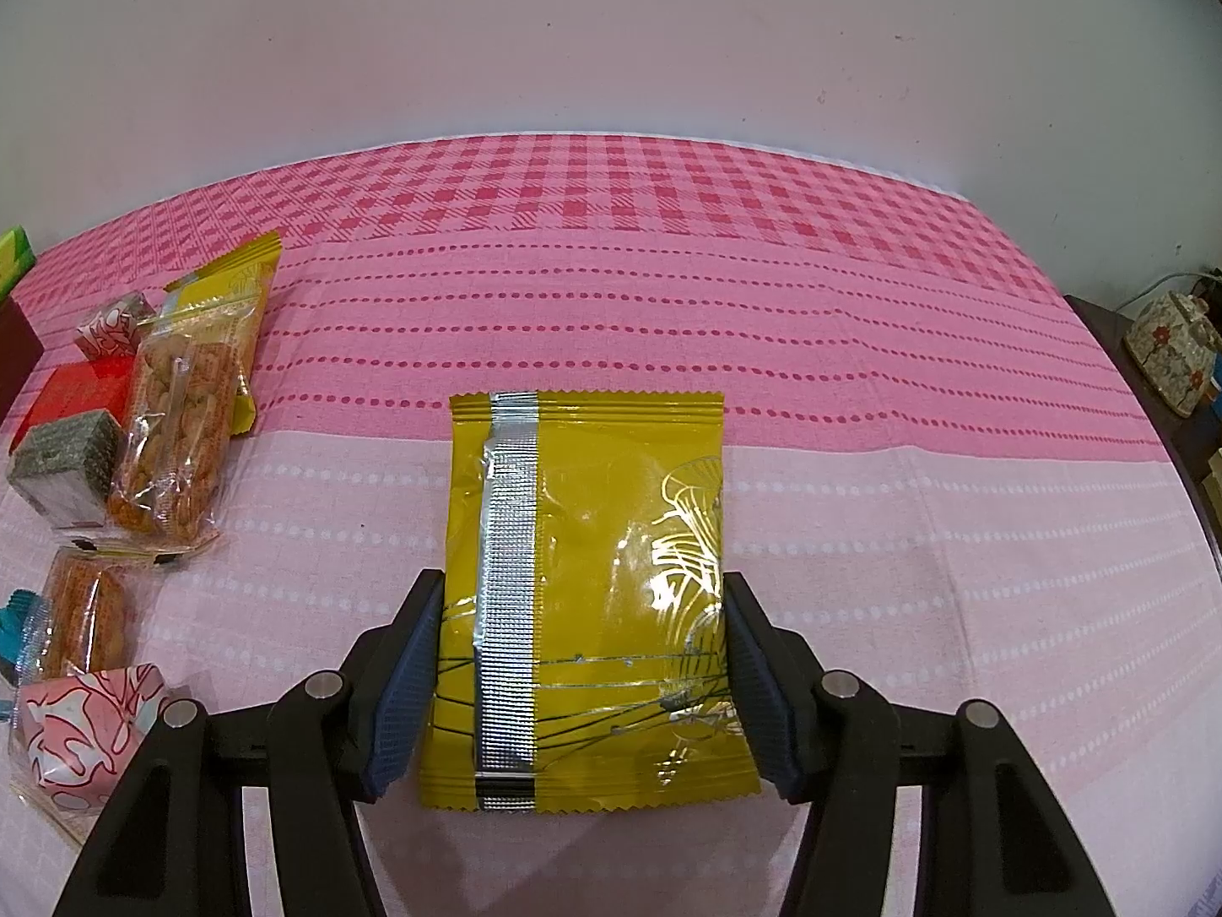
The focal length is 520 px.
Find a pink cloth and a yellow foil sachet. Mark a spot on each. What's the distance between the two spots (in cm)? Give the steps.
Pink cloth: at (668, 283), depth ≈ 20.7 cm
Yellow foil sachet: at (584, 595), depth ≈ 10.3 cm
Difference in the image plane ≈ 10.5 cm
Depth difference = 20.7 − 10.3 = 10.4 cm
Distance = √(difference in the image plane² + depth difference²) = √(10.5² + 10.4²) = 14.8 cm
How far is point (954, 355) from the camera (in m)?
0.187
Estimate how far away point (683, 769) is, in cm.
9.0
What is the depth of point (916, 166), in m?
0.327
